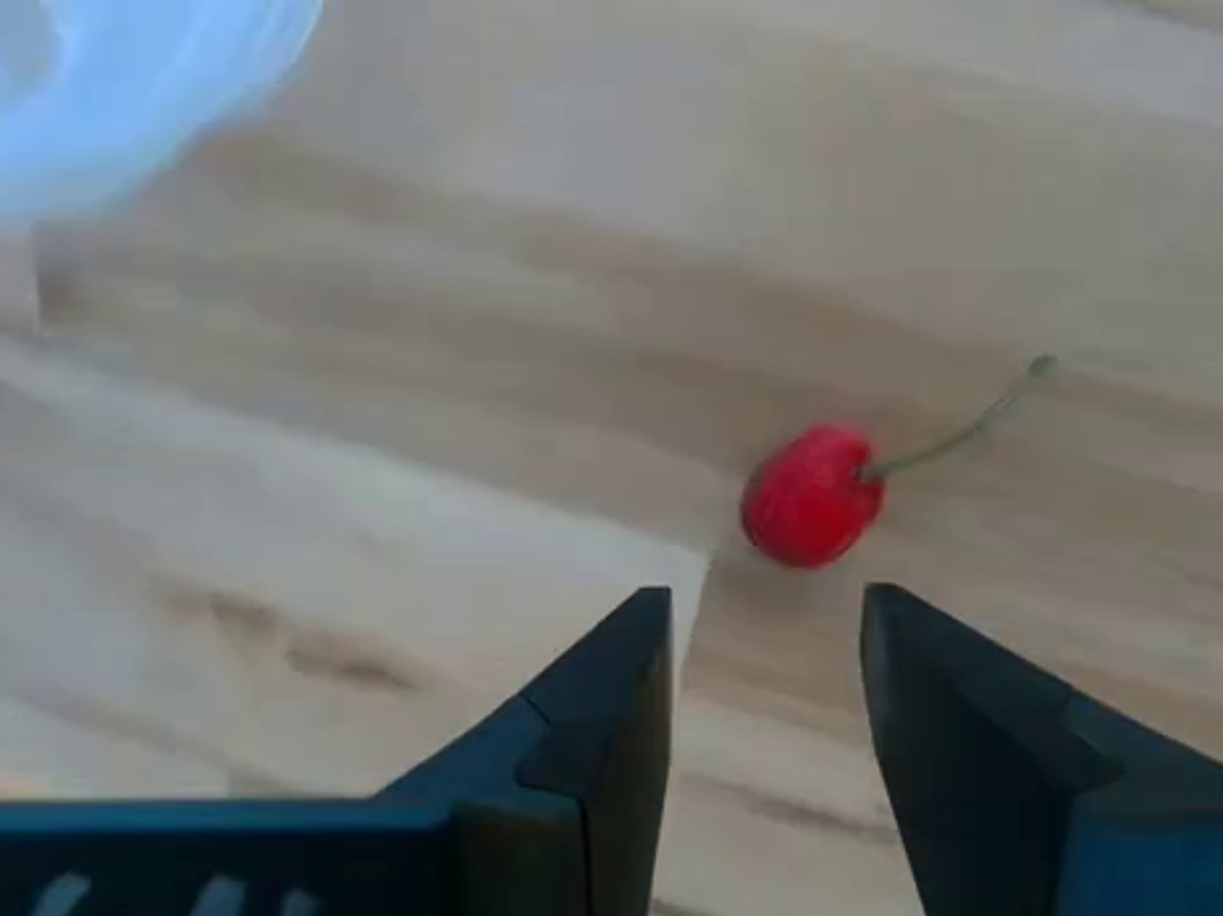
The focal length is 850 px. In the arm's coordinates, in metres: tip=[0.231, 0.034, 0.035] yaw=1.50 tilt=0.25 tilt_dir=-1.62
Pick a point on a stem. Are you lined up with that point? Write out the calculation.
Stem: at (969, 431)
Where the gripper would land: (811, 503)
Offset right in the picture ≈ 0.025 m
Offset up in the picture ≈ 0.013 m
Picture right, in the arm's axes = (cos(yaw), sin(yaw)) = (cos(1.50), sin(1.50)) = (0.071, 0.997)
Picture up, in the arm's axes = (-sin(yaw), cos(yaw)) = (-0.997, 0.071)
Move = offset right × picture right + offset up × picture up = 0.025 × (0.071, 0.997) + 0.013 × (-0.997, 0.071) = (-0.011, 0.026) m
Target = tip + move = (0.231, 0.034) + (-0.011, 0.026) = (0.220, 0.060) m
Length of the move = √((-0.011)² + 0.026²) = 0.028 m
Lined up (within 0.02 m)? 0.028 ≥ 0.02, so no
